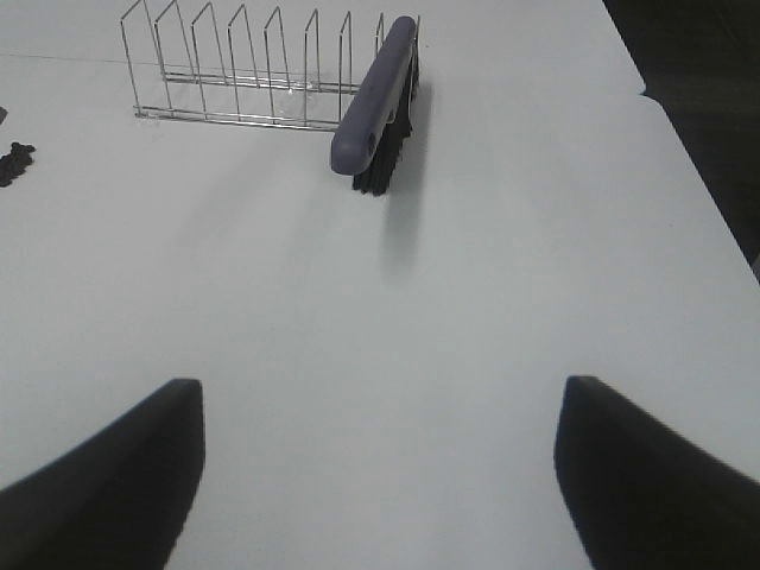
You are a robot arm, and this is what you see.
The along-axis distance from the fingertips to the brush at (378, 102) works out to 35.7 centimetres.
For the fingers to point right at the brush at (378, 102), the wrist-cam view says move up.
